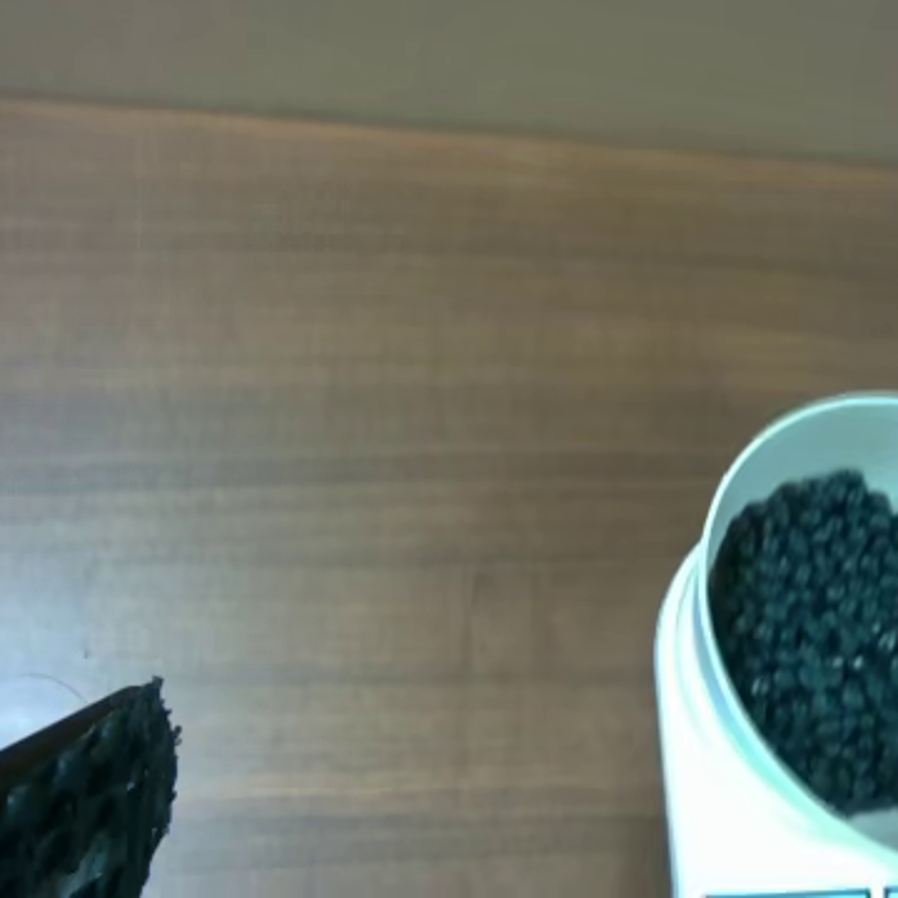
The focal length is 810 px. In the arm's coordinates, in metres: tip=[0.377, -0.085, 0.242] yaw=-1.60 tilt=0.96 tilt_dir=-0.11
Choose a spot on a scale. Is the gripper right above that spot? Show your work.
Scale: pixel (757, 849)
Going straight down, the gripper lands at: (494, 845)
Gap right in the picture ~ 0.098 m
Gap up in the picture ~ -0.001 m
Picture right, in the arm's axes = (cos(yaw), sin(yaw)) = (cos(-1.60), sin(-1.60)) = (-0.029, -1.000)
Picture up, in the arm's axes = (-sin(yaw), cos(yaw)) = (1.000, -0.029)
Move = gap right * picture right + gap up * picture up = 0.098 * (-0.029, -1.000) + (-0.001) * (1.000, -0.029) = (-0.004, -0.098) m
Target = tip + move = (0.377, -0.085) + (-0.004, -0.098) = (0.373, -0.183) m
Distance to move = sqrt((-0.004)**2 + (-0.098)**2) = 0.098 m
Lined up (within 0.02 m)? 0.098 >= 0.02, so no
